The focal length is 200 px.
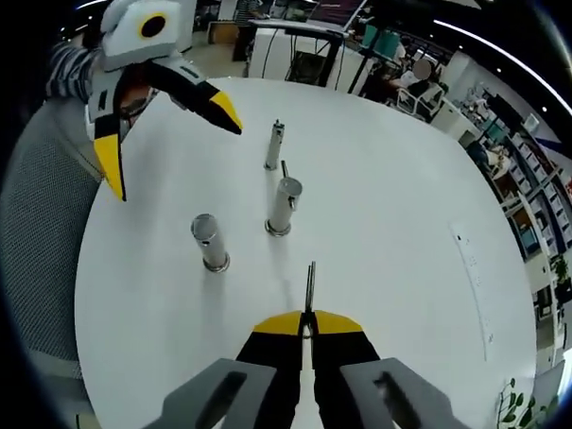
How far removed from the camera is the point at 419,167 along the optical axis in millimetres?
357

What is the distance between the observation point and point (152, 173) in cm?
21.4

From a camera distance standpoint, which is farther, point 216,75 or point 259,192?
point 216,75

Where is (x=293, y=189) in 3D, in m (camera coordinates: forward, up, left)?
(0.155, 0.019, -0.006)

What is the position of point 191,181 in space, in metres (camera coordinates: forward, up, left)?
(0.218, 0.039, 0.112)

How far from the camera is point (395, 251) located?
0.222 meters

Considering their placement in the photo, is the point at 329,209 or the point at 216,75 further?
the point at 216,75

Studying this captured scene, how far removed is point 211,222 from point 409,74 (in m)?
2.637

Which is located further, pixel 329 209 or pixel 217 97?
pixel 329 209

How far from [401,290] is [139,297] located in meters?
0.277

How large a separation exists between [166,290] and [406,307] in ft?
0.824

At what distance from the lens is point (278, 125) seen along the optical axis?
203 millimetres

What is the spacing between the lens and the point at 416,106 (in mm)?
1761

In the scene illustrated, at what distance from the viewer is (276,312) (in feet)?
0.527

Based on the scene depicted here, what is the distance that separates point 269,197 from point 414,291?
0.211 meters

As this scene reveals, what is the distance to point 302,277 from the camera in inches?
7.21

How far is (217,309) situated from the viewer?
0.497ft

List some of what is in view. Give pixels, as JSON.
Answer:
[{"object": "loose thin metal cotter pin", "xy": [309, 285]}]
